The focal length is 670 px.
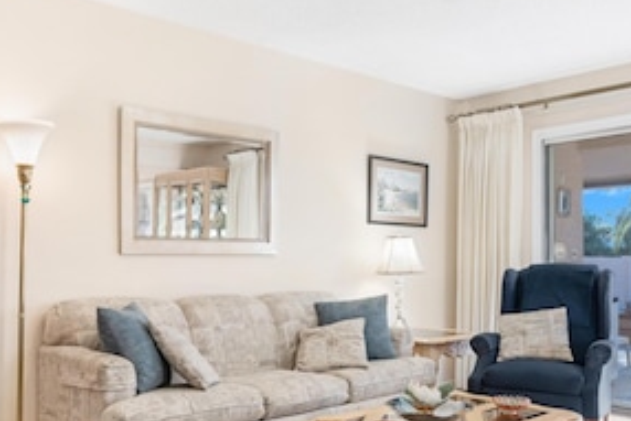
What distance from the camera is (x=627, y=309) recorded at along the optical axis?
4982mm

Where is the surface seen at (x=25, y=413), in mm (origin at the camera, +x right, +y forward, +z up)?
(-1458, 3259, -1020)

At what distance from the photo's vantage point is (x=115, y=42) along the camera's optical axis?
148 inches

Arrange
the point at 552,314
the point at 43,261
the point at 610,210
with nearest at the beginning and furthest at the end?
the point at 43,261, the point at 552,314, the point at 610,210

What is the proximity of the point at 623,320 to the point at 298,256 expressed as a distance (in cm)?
247

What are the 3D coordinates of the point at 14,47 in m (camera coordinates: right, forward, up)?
(-1.53, 3.35, 0.82)

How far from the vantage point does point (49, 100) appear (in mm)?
3467

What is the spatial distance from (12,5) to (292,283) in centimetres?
240

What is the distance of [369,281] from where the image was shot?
5130 millimetres

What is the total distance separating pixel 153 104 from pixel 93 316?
4.27 feet

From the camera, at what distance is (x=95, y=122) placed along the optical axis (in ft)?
11.9

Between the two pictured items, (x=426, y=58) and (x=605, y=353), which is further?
(x=426, y=58)

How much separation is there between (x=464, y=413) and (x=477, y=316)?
105 inches

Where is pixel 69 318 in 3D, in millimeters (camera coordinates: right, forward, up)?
(-1237, 3285, -545)

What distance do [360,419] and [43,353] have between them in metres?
1.62

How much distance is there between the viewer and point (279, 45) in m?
4.46

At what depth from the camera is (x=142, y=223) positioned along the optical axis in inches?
149

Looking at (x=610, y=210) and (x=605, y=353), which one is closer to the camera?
(x=605, y=353)

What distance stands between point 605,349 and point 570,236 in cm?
178

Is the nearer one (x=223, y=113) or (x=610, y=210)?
(x=223, y=113)

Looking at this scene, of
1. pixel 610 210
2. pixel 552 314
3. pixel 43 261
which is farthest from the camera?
pixel 610 210

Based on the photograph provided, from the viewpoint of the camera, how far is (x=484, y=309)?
5.47 metres

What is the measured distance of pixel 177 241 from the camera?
394 centimetres
